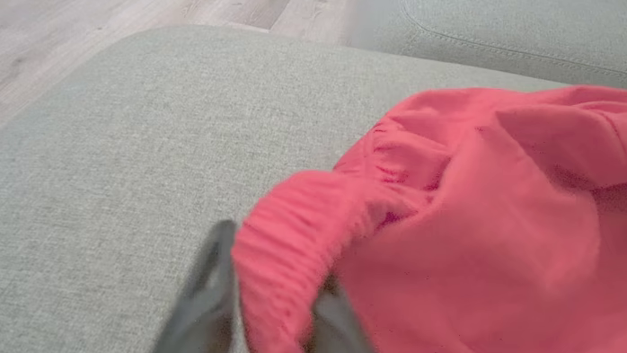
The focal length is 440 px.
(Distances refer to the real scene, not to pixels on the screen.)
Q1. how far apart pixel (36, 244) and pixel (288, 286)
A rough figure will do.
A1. about 16 cm

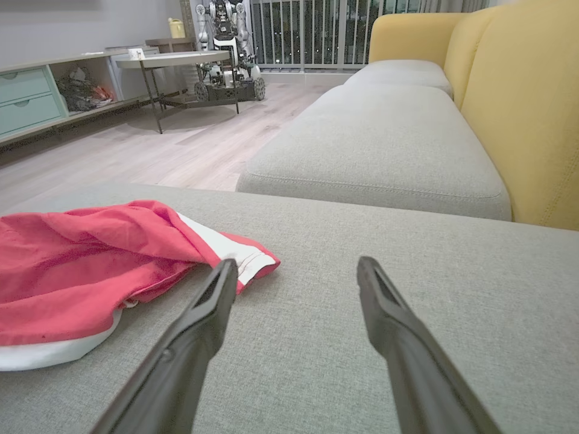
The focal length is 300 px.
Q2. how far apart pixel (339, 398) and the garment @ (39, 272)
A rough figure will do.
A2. about 28 cm

